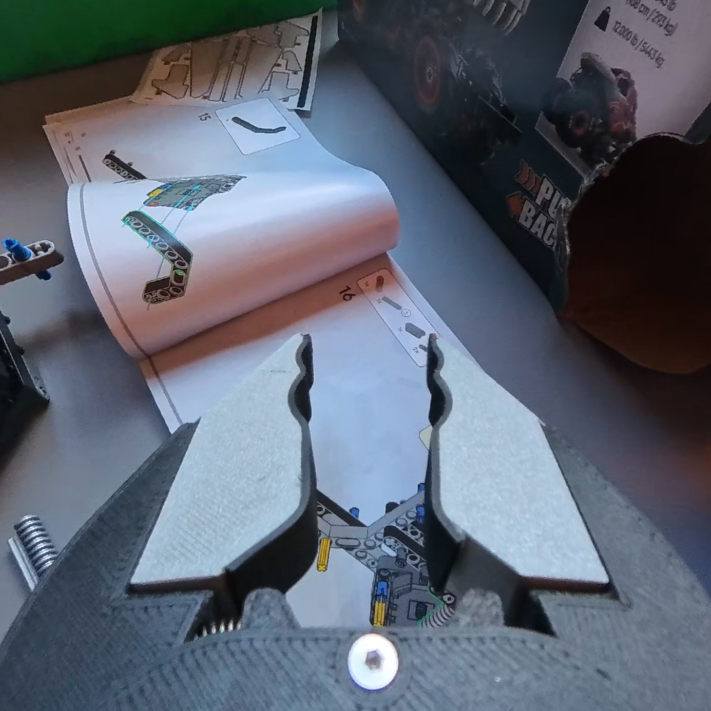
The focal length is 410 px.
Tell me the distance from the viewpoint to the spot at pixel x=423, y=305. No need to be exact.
Approximately 8 in.
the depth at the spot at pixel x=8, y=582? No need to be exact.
Estimated at 6 in.
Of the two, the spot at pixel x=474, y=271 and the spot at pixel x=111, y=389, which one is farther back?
Looks like the spot at pixel x=474, y=271.
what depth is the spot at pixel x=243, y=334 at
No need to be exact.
I'd say 8 in.
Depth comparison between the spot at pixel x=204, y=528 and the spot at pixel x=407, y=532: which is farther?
The spot at pixel x=407, y=532 is further away.
